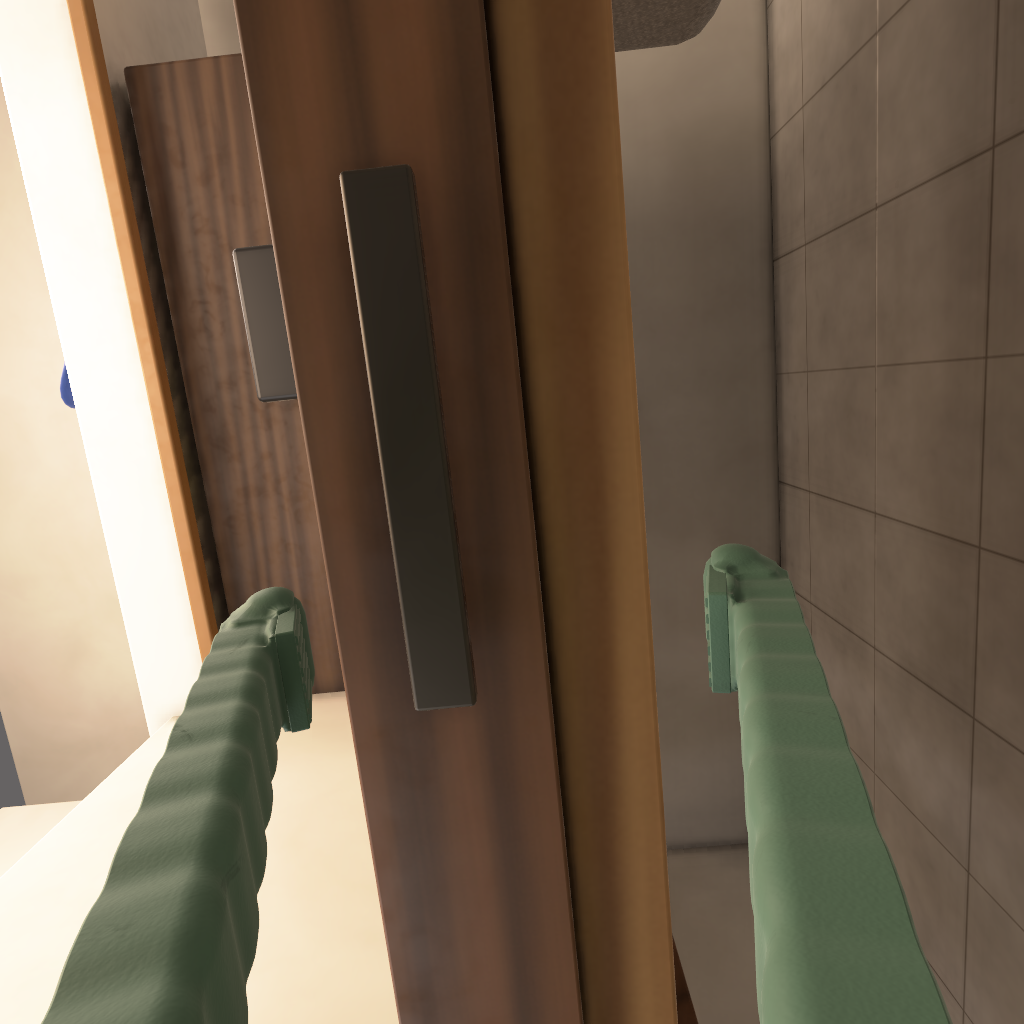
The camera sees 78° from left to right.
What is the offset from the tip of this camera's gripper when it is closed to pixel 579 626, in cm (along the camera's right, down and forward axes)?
(3.3, 1.4, 5.9)

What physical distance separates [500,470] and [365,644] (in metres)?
0.10

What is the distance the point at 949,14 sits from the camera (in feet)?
3.17

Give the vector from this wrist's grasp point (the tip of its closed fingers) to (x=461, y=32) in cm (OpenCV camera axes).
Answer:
(-1.6, -21.2, -0.3)

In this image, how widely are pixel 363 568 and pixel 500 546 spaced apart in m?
0.06

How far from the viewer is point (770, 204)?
1651mm

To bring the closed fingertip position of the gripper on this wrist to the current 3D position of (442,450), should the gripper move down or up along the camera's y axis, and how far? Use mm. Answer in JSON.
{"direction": "up", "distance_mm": 61}

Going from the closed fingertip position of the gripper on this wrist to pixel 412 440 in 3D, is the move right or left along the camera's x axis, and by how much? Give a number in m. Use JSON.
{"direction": "left", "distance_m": 0.034}

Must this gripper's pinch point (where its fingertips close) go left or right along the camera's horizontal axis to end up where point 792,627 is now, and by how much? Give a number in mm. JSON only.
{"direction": "right", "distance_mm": 74}

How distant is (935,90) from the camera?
1.01 metres

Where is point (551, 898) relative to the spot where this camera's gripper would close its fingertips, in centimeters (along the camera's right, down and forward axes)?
(2.0, 14.1, 6.2)

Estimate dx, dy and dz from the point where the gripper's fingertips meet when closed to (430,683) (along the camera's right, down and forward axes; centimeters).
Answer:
(-3.0, 2.9, 1.6)

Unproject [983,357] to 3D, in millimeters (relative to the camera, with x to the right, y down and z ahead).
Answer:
(726, -238, 968)

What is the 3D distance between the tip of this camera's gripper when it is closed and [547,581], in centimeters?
5.8

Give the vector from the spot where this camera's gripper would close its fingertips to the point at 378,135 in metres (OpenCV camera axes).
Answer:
(-0.048, -0.179, 0.003)

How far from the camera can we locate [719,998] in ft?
4.95

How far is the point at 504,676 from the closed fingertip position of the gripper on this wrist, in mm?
53

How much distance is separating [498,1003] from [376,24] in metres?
0.42

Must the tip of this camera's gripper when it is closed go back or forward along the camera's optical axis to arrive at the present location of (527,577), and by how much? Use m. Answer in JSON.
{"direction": "forward", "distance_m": 0.034}

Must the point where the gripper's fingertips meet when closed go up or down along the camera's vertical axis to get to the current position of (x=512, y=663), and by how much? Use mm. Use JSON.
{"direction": "down", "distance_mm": 27}
